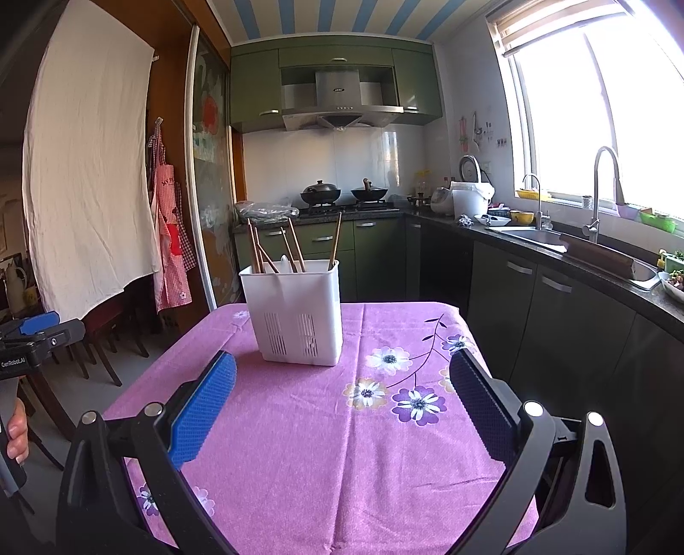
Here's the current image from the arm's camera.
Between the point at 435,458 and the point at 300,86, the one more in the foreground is the point at 435,458.
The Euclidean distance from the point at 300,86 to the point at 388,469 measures 2616 mm.
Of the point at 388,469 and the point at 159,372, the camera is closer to the point at 388,469.
